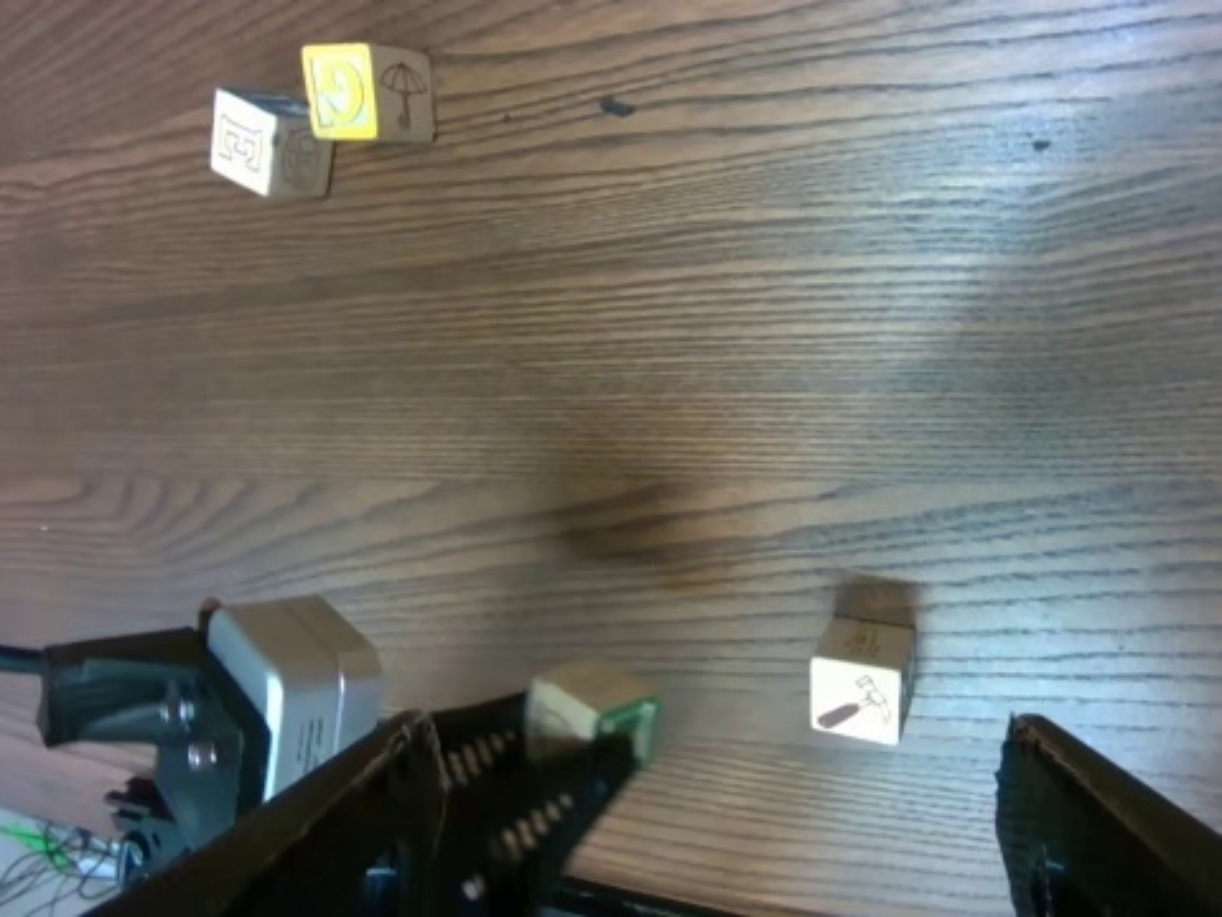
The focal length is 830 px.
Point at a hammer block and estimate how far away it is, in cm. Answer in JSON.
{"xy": [861, 666], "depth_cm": 27.1}
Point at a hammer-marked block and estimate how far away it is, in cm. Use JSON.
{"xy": [370, 80], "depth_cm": 27.1}
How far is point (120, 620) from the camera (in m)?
0.487
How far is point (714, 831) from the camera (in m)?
0.359
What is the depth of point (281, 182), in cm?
30.7
